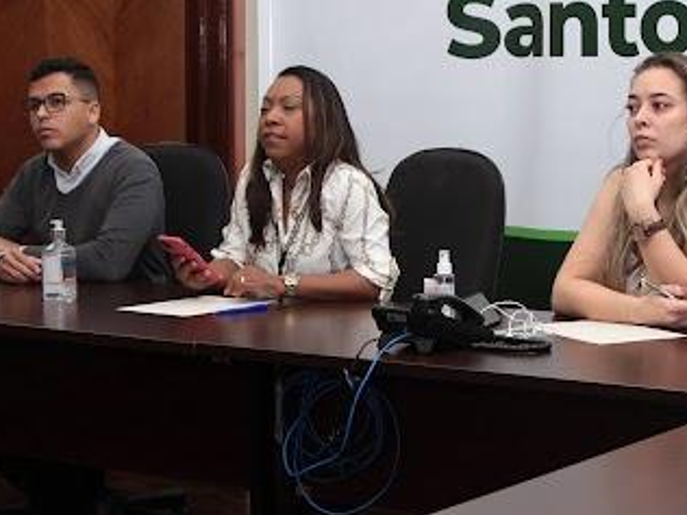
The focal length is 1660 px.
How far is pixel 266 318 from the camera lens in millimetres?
3678

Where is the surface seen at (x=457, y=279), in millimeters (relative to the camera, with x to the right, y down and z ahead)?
(289, 55, 4197)

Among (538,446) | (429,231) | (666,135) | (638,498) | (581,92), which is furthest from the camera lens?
(581,92)

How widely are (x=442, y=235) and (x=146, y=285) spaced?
760 mm

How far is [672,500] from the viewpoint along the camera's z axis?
2005mm

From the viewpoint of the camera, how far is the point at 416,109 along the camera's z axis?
17.8 ft

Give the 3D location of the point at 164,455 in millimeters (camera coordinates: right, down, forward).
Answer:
(-380, 422, 3617)

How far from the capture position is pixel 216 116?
585 cm

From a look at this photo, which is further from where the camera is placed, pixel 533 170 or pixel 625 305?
pixel 533 170

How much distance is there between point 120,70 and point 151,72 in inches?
5.5

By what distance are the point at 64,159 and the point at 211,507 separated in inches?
46.9

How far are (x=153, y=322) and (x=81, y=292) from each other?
23.9 inches

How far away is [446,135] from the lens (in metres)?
5.37

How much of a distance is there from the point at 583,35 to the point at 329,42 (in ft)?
3.07

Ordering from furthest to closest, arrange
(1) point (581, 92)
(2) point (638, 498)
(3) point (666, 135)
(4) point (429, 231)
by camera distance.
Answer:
(1) point (581, 92), (4) point (429, 231), (3) point (666, 135), (2) point (638, 498)

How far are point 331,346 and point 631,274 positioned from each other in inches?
30.5

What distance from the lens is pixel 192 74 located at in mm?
5920

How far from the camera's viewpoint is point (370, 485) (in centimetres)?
327

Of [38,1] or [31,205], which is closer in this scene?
[31,205]

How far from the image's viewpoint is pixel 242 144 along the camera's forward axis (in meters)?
5.82

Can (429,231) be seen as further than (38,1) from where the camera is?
No

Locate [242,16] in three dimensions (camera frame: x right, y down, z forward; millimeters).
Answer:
(-348, -836, 5797)

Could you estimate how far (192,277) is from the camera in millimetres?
4132
